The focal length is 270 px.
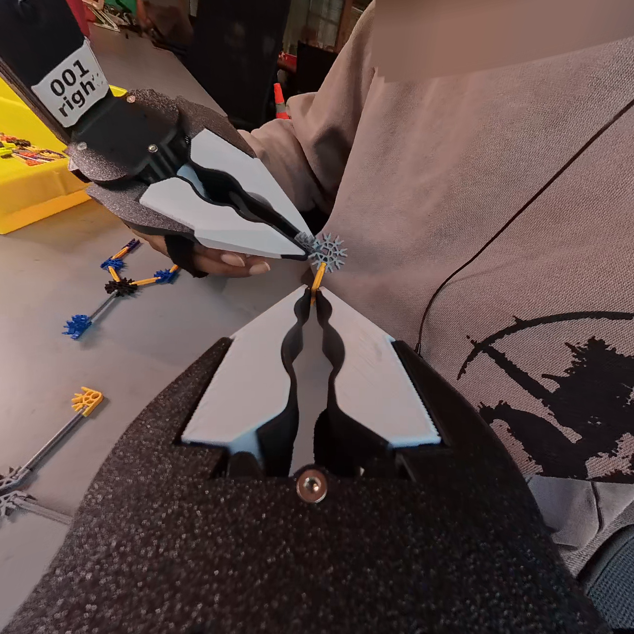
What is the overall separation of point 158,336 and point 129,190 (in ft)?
0.345

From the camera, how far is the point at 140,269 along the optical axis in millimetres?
258

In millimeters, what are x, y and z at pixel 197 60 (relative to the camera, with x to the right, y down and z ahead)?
(-449, -966, 1001)

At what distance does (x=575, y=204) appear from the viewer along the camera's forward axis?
13.4cm

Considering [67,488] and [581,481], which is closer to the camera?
[67,488]

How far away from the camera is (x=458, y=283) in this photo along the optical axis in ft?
0.572

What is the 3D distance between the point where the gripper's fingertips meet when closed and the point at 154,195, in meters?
0.111

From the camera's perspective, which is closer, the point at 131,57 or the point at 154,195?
the point at 154,195

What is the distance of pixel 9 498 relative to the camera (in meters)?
0.124

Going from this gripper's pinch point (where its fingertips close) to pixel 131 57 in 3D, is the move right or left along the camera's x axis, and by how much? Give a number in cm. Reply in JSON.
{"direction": "left", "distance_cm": 59.5}

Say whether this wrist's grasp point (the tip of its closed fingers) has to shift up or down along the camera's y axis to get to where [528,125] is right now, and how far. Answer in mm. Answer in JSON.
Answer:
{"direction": "up", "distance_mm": 89}

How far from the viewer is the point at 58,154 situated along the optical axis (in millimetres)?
368

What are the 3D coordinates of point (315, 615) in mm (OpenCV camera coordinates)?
(0, 42, 38)

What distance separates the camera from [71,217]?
0.287 meters

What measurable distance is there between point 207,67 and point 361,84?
108.2cm

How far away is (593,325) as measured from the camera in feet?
0.430

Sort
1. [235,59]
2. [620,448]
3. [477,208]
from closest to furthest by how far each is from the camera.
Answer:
1. [620,448]
2. [477,208]
3. [235,59]

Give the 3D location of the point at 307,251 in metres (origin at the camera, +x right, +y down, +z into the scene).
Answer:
(-0.006, -0.039, 0.157)

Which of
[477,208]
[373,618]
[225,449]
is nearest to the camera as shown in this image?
[373,618]

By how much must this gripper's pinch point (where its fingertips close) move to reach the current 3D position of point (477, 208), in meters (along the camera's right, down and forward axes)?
(0.100, -0.053, 0.013)

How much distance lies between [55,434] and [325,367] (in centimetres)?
17.2

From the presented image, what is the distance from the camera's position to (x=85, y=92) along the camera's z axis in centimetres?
15.6

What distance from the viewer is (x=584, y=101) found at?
12.7 cm

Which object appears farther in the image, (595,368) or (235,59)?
(235,59)

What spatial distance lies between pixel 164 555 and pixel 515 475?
7.0 centimetres

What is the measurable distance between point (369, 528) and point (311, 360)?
0.182m

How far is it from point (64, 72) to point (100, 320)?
0.152 metres
